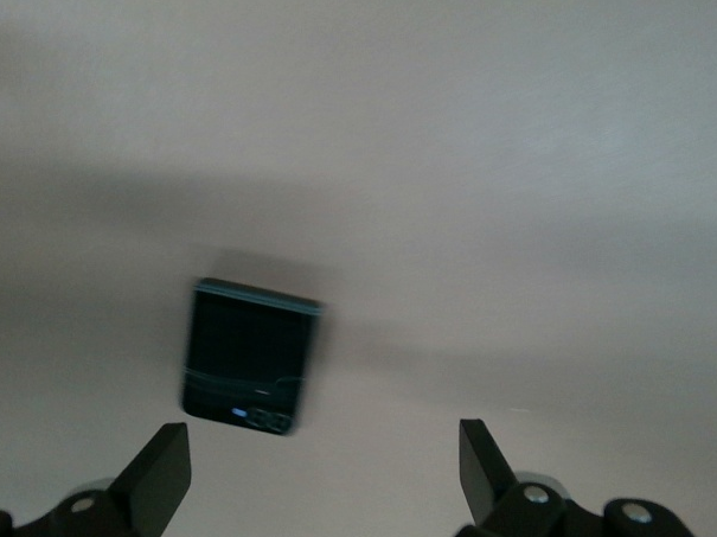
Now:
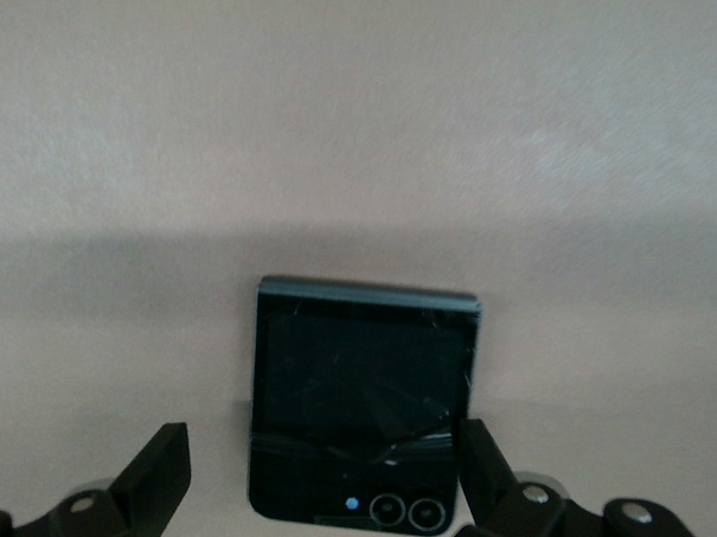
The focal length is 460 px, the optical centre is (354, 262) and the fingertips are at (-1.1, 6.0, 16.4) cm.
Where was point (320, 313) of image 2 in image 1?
[231, 305]
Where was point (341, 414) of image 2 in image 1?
[237, 361]
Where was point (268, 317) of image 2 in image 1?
[202, 305]
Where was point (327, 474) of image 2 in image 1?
[226, 395]
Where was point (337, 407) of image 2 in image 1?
[235, 357]
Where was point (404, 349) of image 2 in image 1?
[276, 330]
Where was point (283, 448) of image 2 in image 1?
[203, 380]
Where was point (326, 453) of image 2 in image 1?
[226, 384]
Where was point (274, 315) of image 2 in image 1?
[205, 304]
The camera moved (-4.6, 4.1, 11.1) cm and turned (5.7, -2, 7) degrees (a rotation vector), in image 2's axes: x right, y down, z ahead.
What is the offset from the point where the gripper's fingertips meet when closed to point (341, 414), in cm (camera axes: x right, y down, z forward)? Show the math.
Match in image 1: (237, 361)
Lens distortion: small
Without the rotation = (237, 361) rotated by (-5.7, 2, -7) degrees = (267, 422)
Disparity in x = 267 - 341 = -74 px
Pixels from centre = 267 - 354 = -87 px
Depth = (focal length · move right - pixels from centre · move ahead) / disparity = (460 · (-4.6) - (-87) · 11.1) / (-74) = (-2116 - (-965.7)) / (-74) = -1150.3 / (-74) = 15.5 cm
Right of the camera = (x - centre x) · depth / focal length = (341 - 354) · 15.5 / 460 = -0.4 cm
Down from the camera = (y - centre y) · depth / focal length = (414 - 262) · 15.5 / 460 = 5.1 cm
From the fingertips = (right, down, depth) - fingertips = (-0.4, 5.1, 15.5) - (-1.1, 6.0, 16.4) = (0.7, -0.9, -0.9) cm
Would closing now pinch that exact spot? yes
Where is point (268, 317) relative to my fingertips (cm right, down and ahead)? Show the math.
Match in image 1: (202, 305)
Lens distortion: small
Without the rotation = (202, 305) rotated by (-5.7, 2, -7) degrees = (226, 368)
Disparity in y = 368 - 317 = 51 px
Pixels from centre = 368 - 262 = 106 px
Depth = (focal length · move down - pixels from centre · move ahead) / disparity = (460 · 4.1 - 106 · 11.1) / 51 = (1886 - 1176.6) / 51 = 709.4 / 51 = 13.9 cm
Right of the camera = (x - centre x) · depth / focal length = (268 - 354) · 13.9 / 460 = -2.6 cm
Down from the camera = (y - centre y) · depth / focal length = (317 - 262) · 13.9 / 460 = 1.7 cm
From the fingertips = (right, down, depth) - fingertips = (-2.6, 1.7, 13.9) - (-1.1, 6.0, 16.4) = (-1.5, -4.3, -2.5) cm
Would closing now pinch that exact spot? no
